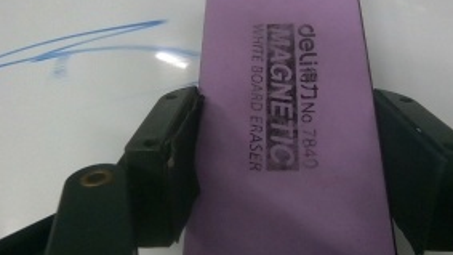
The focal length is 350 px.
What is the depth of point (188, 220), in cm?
8.1
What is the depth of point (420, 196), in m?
0.070
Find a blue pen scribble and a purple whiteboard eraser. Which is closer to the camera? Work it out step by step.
Blue pen scribble: pixel (58, 53), depth ≈ 15.2 cm
Purple whiteboard eraser: pixel (288, 228), depth ≈ 7.7 cm
Compare the depths: 7.7 < 15.2
Closer to the camera: purple whiteboard eraser
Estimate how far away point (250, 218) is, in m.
0.078
